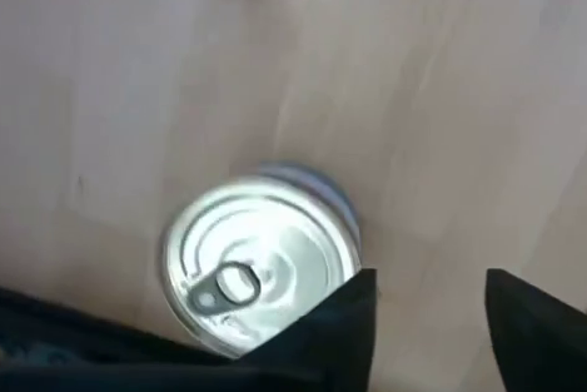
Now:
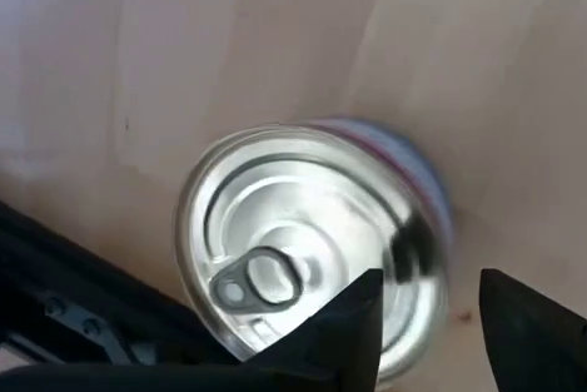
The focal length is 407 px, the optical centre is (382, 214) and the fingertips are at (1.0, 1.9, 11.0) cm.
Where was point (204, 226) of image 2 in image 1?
[180, 254]
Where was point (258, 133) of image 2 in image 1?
[226, 185]
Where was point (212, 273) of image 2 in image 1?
[188, 288]
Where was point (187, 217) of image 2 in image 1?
[166, 250]
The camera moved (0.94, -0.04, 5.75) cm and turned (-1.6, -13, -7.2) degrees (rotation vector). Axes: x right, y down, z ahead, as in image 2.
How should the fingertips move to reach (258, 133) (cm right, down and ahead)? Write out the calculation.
Same point in image 1: (226, 185)
Lens distortion: small
Without the rotation = (226, 185) rotated by (1.6, 13, 7.2) degrees = (330, 163)
Disparity in x = 330 - 258 = 72 px
Pixels from centre = 330 - 382 = -52 px
Depth = (focal length * move right - pixels from centre * move ahead) / disparity = (407 * 0.94 - (-52) * 5.75) / 72 = (382.58 - (-299)) / 72 = 681.58 / 72 = 9.5 cm
Right of the camera = (x - centre x) * depth / focal length = (258 - 382) * 9.5 / 407 = -2.9 cm
Down from the camera = (y - centre y) * depth / focal length = (133 - 214) * 9.5 / 407 = -1.9 cm
Offset = (right, down, depth) - fingertips = (-2.9, -1.9, 9.5) - (1.0, 1.9, 11.0) = (-3.9, -3.8, -1.5) cm
Between the fingers? no
